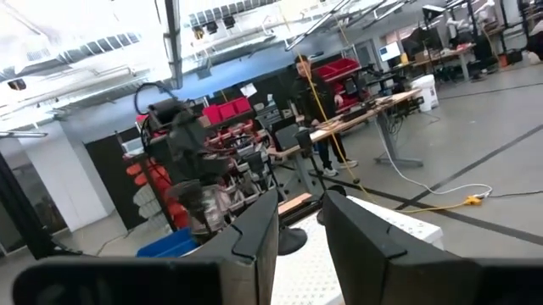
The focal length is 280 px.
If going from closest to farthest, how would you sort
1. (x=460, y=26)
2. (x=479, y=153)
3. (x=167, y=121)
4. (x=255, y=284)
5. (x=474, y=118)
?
(x=255, y=284) → (x=167, y=121) → (x=479, y=153) → (x=474, y=118) → (x=460, y=26)

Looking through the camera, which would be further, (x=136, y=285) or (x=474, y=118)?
(x=474, y=118)

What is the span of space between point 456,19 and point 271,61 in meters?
3.223

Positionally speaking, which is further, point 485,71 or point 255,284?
point 485,71

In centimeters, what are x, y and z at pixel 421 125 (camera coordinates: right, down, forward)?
(229.1, -44.6, 428.3)

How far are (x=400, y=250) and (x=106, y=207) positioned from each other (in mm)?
5740

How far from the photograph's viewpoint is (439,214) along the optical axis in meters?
2.043

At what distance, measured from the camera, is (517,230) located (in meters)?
1.621

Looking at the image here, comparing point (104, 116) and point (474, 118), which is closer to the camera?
point (474, 118)

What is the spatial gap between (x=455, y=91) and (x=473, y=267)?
20.912 ft

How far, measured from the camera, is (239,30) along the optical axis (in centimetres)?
452.0

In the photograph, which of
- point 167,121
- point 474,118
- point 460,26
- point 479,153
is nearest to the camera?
point 167,121

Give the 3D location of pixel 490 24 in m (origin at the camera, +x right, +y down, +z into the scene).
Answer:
(3.601, -2.150, 4.567)

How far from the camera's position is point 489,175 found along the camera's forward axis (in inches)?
90.30

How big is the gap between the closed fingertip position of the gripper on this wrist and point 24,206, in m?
0.811

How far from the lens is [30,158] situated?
4.588 m

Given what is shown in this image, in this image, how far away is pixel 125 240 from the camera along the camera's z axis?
3.906m

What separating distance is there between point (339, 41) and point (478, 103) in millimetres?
2473

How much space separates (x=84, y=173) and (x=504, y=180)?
570.6 centimetres

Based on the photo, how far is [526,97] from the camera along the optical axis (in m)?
3.694

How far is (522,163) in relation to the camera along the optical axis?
2.296 meters

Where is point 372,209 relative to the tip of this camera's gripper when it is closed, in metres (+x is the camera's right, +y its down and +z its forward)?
(0.161, 0.077, 0.368)

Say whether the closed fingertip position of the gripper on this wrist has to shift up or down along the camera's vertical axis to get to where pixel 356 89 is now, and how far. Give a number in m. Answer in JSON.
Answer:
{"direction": "up", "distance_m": 0.832}

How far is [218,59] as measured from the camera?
186.40 inches

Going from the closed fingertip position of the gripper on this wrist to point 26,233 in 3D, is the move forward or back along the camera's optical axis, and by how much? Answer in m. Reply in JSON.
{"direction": "forward", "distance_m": 0.537}

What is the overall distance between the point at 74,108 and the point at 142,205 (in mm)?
3154

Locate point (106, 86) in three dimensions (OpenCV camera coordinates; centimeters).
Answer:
(-258.9, -105.2, 427.8)
